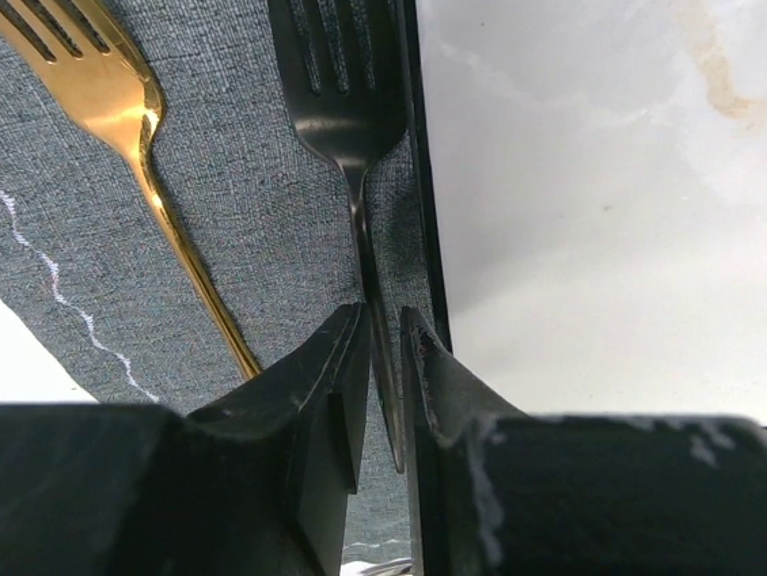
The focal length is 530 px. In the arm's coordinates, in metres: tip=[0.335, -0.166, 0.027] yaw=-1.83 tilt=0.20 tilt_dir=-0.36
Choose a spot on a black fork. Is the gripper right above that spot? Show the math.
Black fork: at (340, 87)
Spot straight below the gripper: (383, 286)
Gap right in the image: about -0.009 m
Gap up in the image: about 0.061 m
Image right, in the arm's axes = (cos(yaw), sin(yaw)) = (cos(-1.83), sin(-1.83)) = (-0.256, -0.967)
Image up, in the arm's axes = (-sin(yaw), cos(yaw)) = (0.967, -0.256)
Move = gap right * image right + gap up * image up = -0.009 * (-0.256, -0.967) + 0.061 * (0.967, -0.256) = (0.061, -0.007) m
Goal = tip + move = (0.335, -0.166) + (0.061, -0.007) = (0.396, -0.173) m
Distance to move = sqrt(0.061^2 + (-0.007)^2) = 0.061 m
Lined up (within 0.02 m)? 0.061 >= 0.02, so no
